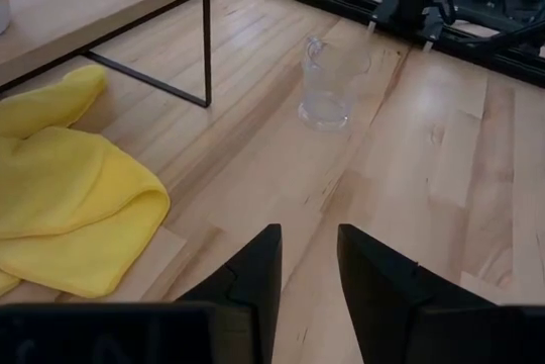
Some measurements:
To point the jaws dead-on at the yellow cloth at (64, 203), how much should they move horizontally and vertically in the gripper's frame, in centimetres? 19.0 to the left, 4.9 down
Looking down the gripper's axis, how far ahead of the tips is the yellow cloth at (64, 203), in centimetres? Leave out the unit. 14.8
